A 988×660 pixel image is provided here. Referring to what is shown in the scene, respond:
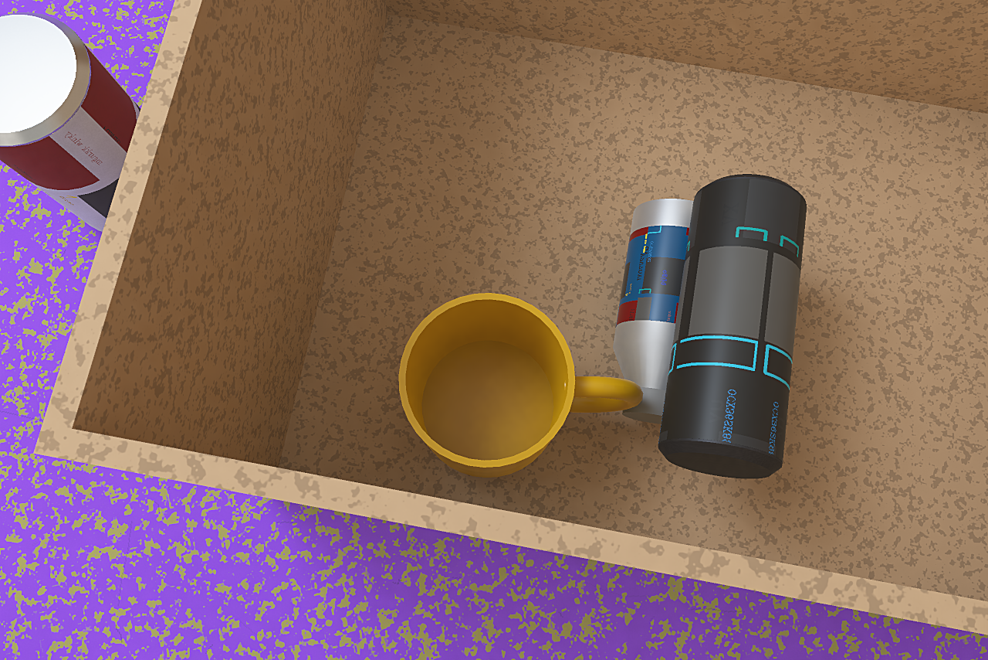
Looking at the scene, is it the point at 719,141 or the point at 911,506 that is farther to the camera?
the point at 719,141

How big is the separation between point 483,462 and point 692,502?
14.3cm

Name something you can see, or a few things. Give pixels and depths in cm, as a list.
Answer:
- mug [496, 384]: 43.9 cm

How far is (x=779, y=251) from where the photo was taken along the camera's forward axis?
1.174 ft

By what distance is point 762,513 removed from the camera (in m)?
0.427

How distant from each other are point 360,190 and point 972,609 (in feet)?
1.192

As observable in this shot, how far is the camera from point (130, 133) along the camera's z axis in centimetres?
39.9

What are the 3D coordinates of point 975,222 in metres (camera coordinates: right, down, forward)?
(0.279, -0.062, 0.465)

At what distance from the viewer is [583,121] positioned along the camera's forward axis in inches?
18.86

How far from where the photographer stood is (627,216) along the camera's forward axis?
0.465 metres

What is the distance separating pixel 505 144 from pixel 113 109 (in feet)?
0.691

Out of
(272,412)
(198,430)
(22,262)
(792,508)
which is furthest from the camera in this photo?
(22,262)

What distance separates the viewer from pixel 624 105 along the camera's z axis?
0.482 m

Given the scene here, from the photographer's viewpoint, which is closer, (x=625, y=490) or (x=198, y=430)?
(x=198, y=430)

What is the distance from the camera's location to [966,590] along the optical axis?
1.373 ft

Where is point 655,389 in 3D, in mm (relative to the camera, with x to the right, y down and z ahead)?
(81, 30, 402)

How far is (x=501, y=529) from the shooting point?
214 millimetres

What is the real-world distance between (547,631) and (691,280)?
7.71 inches
